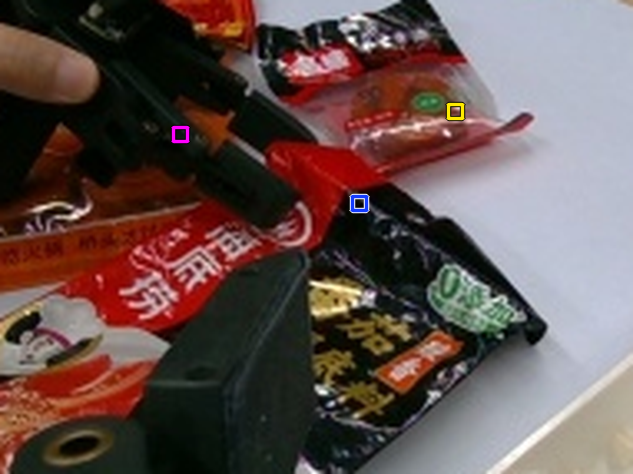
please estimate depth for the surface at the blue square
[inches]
12.1 inches
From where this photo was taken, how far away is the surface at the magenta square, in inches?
11.3 inches
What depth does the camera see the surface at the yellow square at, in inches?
14.6 inches
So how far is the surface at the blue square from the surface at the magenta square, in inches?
3.0 inches
